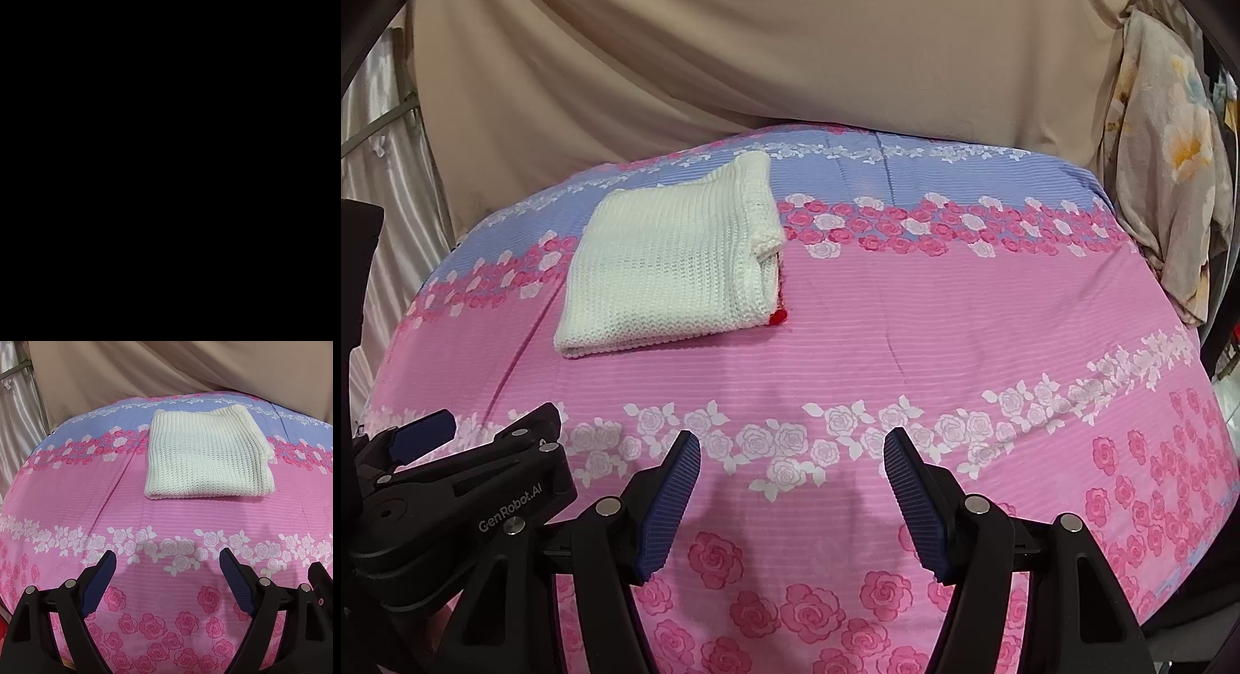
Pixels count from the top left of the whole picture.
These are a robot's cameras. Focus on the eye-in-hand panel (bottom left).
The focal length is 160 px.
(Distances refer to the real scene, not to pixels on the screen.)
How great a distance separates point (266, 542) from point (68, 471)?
45.9cm

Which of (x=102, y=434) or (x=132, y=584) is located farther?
(x=102, y=434)

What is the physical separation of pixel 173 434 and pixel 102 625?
1.096 ft

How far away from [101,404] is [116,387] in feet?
0.356

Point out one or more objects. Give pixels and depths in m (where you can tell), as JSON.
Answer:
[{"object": "beige curtain", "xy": [193, 369]}, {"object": "cream knitted garment", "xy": [205, 456], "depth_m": 0.243}]

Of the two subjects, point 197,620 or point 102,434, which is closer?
point 197,620

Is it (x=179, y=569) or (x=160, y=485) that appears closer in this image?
(x=179, y=569)

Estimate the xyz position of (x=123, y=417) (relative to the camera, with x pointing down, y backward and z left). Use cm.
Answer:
(-27.6, -41.5, 13.2)

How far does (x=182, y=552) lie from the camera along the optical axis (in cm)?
22.1

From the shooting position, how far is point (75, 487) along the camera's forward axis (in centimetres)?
31.3

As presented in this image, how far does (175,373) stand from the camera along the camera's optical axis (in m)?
0.417

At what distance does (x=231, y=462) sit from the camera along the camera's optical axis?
9.26 inches

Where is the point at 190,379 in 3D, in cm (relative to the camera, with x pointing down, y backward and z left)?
(-48.2, -44.5, -8.9)

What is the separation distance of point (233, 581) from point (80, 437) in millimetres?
538

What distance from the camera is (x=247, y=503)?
0.247 meters

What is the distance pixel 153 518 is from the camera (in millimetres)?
253

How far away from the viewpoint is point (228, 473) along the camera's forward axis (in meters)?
0.230

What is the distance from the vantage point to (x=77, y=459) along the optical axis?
0.366 meters
